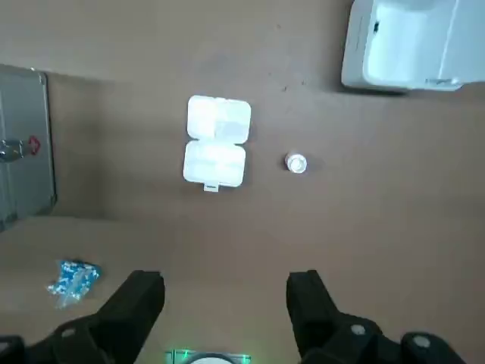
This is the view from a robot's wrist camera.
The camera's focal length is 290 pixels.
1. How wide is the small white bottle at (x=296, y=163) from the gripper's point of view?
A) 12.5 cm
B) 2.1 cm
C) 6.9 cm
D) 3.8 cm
D)
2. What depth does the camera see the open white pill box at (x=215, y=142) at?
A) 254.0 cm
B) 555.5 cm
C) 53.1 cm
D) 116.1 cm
C)
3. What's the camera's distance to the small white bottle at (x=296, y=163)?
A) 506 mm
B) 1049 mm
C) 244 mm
A)
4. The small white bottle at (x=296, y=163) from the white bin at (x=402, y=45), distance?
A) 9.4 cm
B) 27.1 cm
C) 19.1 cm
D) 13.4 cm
B)
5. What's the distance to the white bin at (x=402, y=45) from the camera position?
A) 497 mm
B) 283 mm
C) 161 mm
A)
